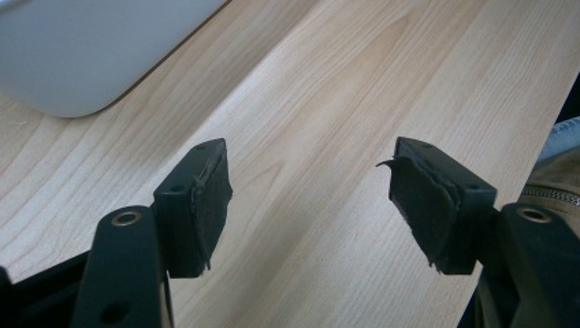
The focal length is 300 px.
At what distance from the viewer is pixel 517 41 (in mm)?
212

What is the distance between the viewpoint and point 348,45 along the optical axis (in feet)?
0.643

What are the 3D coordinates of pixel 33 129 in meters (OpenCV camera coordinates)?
(-0.138, -0.019, 0.158)

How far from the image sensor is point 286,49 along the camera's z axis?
0.624 ft

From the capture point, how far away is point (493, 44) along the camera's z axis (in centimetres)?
20.9

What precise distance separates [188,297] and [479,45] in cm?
24.4

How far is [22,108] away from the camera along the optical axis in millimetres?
161

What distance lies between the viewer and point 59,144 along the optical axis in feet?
0.516

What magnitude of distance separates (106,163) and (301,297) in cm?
12.4

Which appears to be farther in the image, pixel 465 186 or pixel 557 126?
pixel 557 126

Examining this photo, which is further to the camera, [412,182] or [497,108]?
[497,108]

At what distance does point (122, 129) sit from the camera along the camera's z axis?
0.163 m

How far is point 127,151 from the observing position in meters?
0.160

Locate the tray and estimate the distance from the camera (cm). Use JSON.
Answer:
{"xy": [82, 62], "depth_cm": 13.0}

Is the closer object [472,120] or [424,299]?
[424,299]

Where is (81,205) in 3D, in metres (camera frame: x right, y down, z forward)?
(-0.106, 0.021, 0.150)
